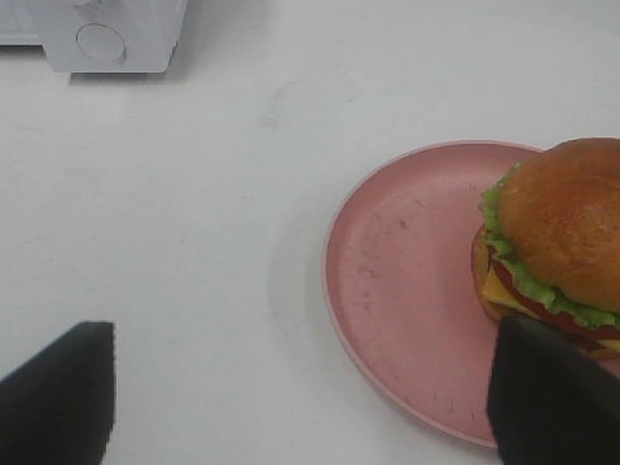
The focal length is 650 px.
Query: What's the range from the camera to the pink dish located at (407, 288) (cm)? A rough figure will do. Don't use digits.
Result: forty centimetres
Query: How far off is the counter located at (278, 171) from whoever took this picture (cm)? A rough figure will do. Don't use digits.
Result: forty-seven centimetres
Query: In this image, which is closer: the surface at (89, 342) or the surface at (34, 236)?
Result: the surface at (89, 342)
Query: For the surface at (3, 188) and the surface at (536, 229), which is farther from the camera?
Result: the surface at (3, 188)
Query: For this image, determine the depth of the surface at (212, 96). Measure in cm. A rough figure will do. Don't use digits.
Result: fifty-two centimetres
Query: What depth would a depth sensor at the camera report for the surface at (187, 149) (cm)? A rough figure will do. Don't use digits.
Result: forty-eight centimetres
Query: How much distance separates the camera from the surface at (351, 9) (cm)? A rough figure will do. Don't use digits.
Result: fifty-eight centimetres
